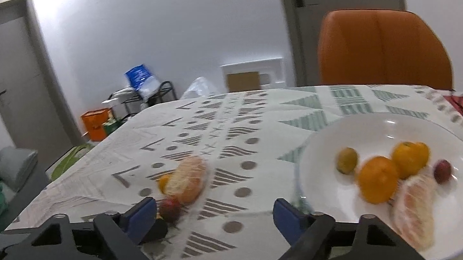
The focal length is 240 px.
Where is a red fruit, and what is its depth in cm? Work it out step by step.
Pixel: (170, 207)
Opposite edges: (162, 200), (178, 218)
Span in the image = √((178 - 162)² + (218 - 200)²) = 24 px
True span ≈ 2.5 cm
Distance from the camera = focal length · true span / span in the image = 240 · 2.5 / 24 = 25.0 cm
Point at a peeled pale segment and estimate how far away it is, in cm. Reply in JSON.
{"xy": [412, 209], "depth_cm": 13.6}
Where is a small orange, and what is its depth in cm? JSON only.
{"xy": [377, 178], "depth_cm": 16.9}
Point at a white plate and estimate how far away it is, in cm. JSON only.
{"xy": [328, 192], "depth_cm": 20.0}
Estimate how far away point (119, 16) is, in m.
1.75
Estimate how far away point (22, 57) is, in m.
1.82
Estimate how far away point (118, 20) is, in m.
1.77
